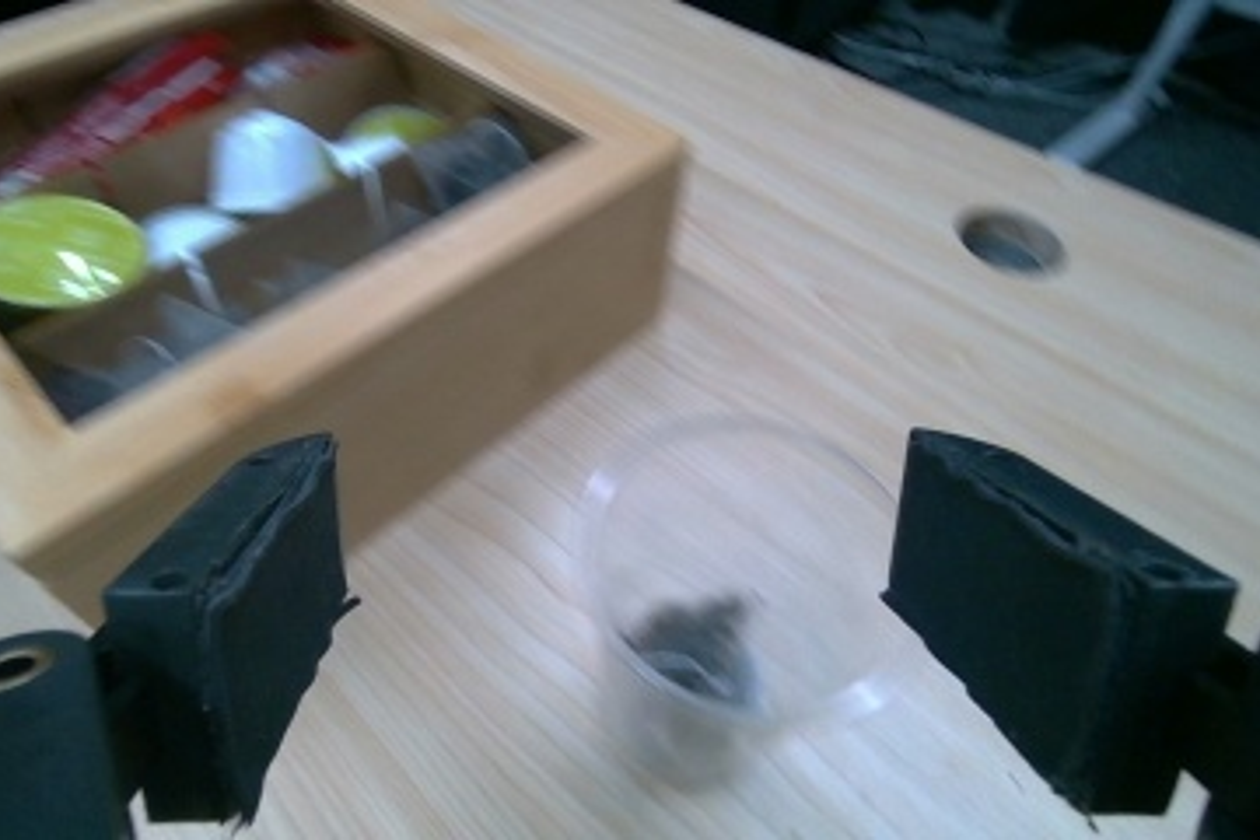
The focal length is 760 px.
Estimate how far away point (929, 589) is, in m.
0.09
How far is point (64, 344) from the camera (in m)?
0.22
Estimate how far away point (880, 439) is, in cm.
29.1
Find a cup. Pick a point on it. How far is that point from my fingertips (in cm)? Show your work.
Where the fingertips would meet: at (611, 464), depth ~ 11.2 cm
Cup: at (271, 159), depth ~ 27.7 cm
Ahead = object depth - fingertip depth = 27.7 - 11.2 = 16.5 cm
Right of the fingertips ~ -11.1 cm
Down from the fingertips ~ -10.2 cm
Distance = sqrt(ahead**2 + right**2 + down**2) = sqrt(16.5**2 + (-11.1)**2 + (-10.2)**2) = 22.3 cm
